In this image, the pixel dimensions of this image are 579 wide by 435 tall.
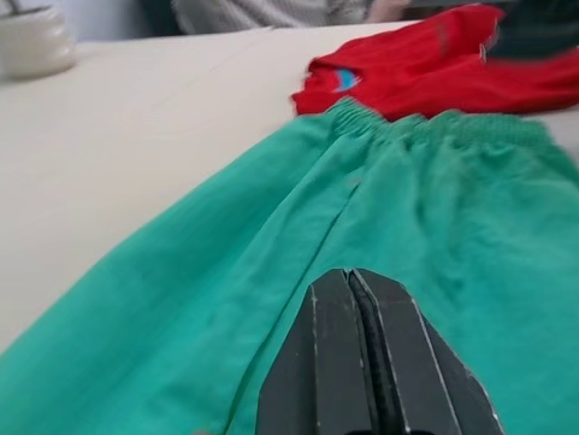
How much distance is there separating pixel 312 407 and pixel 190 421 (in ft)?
0.258

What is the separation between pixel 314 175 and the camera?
0.229 m

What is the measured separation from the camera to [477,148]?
24.9 cm

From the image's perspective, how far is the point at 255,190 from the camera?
21.8cm

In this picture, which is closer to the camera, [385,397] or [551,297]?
[385,397]

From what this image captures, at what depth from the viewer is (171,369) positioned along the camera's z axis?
0.142 metres

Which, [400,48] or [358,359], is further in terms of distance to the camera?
[400,48]

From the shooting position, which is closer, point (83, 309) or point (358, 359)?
point (358, 359)

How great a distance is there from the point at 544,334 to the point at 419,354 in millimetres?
102

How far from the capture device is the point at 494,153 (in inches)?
9.50

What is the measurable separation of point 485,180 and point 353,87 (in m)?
0.177

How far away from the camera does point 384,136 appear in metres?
0.266

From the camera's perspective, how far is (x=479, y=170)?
23.7 cm

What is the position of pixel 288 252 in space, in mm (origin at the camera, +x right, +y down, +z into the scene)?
(0, 14, 189)

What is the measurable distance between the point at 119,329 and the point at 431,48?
0.359m

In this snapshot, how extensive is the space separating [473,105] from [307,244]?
19.1 centimetres

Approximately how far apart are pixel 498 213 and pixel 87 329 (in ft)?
0.550

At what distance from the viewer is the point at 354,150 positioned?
25.2 centimetres

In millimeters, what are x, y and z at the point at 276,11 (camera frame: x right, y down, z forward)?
(-28, -442, 1044)

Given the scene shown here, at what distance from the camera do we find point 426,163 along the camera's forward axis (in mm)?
246

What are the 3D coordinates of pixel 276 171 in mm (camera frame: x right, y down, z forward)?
(-6, -22, 233)

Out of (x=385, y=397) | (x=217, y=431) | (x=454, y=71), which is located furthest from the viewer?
(x=454, y=71)

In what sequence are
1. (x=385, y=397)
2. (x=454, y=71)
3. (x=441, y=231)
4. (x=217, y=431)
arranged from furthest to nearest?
(x=454, y=71) > (x=441, y=231) > (x=217, y=431) > (x=385, y=397)
